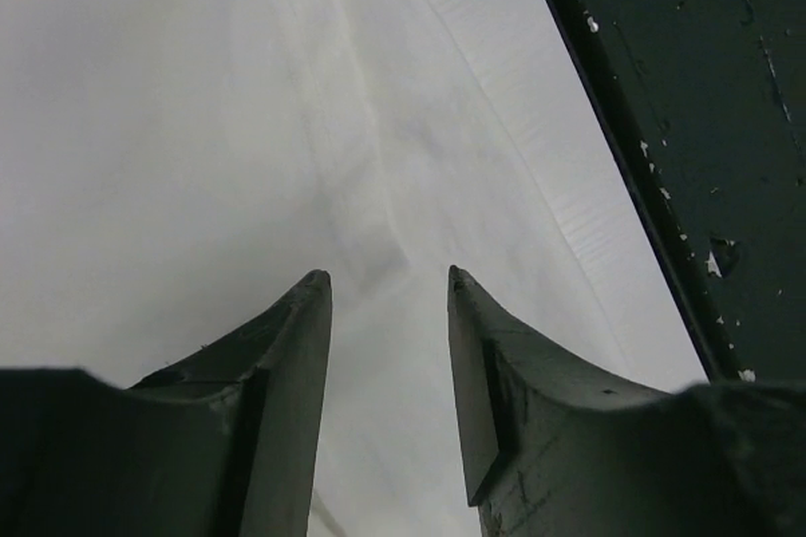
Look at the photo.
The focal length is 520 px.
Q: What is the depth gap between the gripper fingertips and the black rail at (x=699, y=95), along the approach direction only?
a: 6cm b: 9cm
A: b
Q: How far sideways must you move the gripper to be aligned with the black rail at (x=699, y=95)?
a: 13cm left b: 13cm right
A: b
